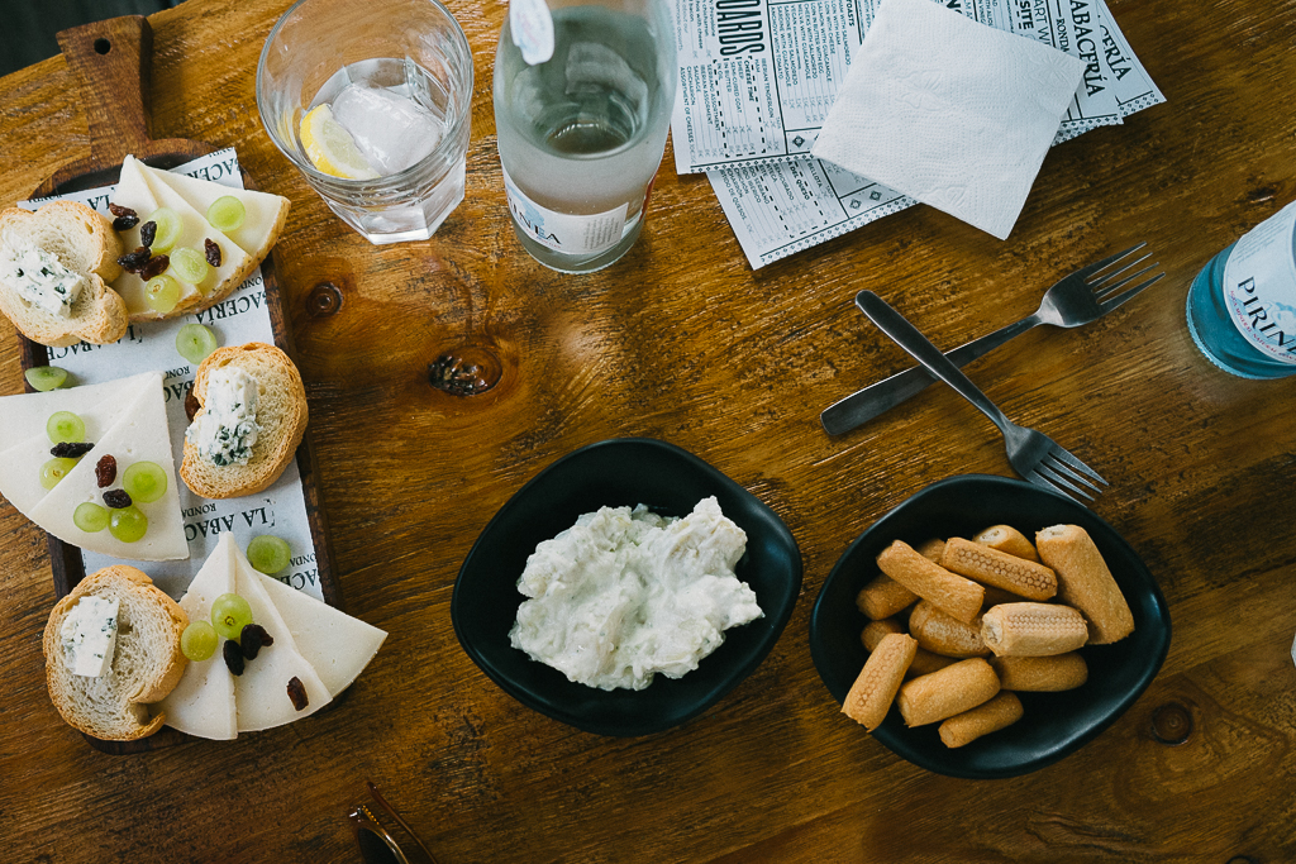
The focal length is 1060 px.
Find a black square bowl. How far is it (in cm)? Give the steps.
Pixel: (1040, 709)
Endpoints: (828, 574), (1149, 683)
Size in pixels = √((1149 - 828)² + (683 - 574)²) = 339 px
True size ≈ 15.7 cm
Distance from the camera = focal length × true size / size in pixels = 1060 × 15.7 / 339 = 49.1 cm
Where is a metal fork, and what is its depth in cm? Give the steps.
Pixel: (1049, 311)
Endpoints: (824, 425), (1153, 262)
Size in pixels = √((1153 - 824)² + (425 - 262)²) = 367 px
True size ≈ 19.0 cm
Distance from the camera = focal length × true size / size in pixels = 1060 × 19.0 / 367 = 54.9 cm
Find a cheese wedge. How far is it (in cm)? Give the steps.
Pixel: (211, 672)
Endpoints: (201, 738), (222, 535)
Size in pixels = √((222 - 201)² + (738 - 535)²) = 204 px
True size ≈ 9.9 cm
Distance from the camera = focal length × true size / size in pixels = 1060 × 9.9 / 204 = 51.4 cm
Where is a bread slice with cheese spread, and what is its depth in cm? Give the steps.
Pixel: (125, 662)
Endpoints: (98, 738), (137, 571)
Size in pixels = √((137 - 98)² + (738 - 571)²) = 171 px
True size ≈ 8.2 cm
Distance from the camera = focal length × true size / size in pixels = 1060 × 8.2 / 171 = 50.8 cm
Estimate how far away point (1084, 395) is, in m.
0.551
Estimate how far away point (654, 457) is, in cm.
49.6
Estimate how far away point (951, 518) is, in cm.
50.3
